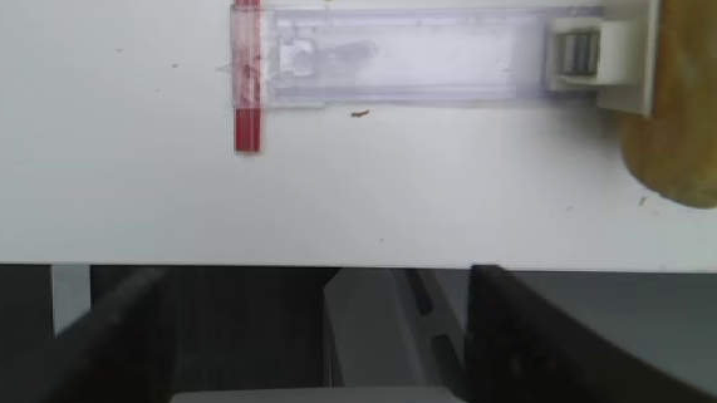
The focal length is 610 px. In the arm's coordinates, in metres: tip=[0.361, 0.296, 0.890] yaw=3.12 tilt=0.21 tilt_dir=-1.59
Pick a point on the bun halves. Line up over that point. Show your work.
Bun halves: at (683, 84)
Going straight down, the gripper lands at: (316, 183)
Offset right in the picture ≈ 0.102 m
Offset up in the picture ≈ 0.041 m
Picture right, in the arm's axes = (cos(yaw), sin(yaw)) = (cos(3.12), sin(3.12)) = (-1.000, 0.022)
Picture up, in the arm's axes = (-sin(yaw), cos(yaw)) = (-0.022, -1.000)
Move = offset right * picture right + offset up * picture up = 0.102 * (-1.000, 0.022) + 0.041 * (-0.022, -1.000) = (-0.103, -0.039) m
Goal = tip + move = (0.361, 0.296) + (-0.103, -0.039) = (0.258, 0.257) m
Length of the move = sqrt((-0.103)^2 + (-0.039)^2) = 0.110 m
Lined up already (within 0.02 m)? 0.110 >= 0.02, so no
